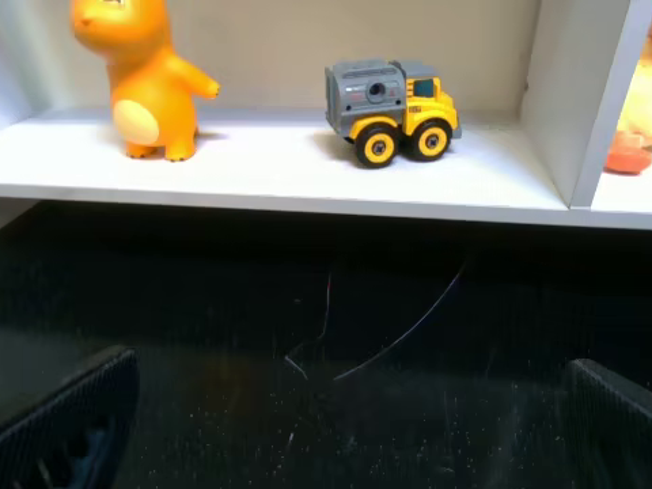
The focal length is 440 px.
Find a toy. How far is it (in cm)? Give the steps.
Location: (387, 101)
Edge pixels: (388, 62), (396, 149)
Size in the image = √((396 − 388)² + (149 − 62)²) = 87 px
True size ≈ 6.1 cm
Depth = focal length × true size ÷ size in the image = 440 × 6.1 ÷ 87 = 30.9 cm
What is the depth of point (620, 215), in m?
0.273
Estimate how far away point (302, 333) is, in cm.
32.0
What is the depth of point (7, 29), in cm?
45.9
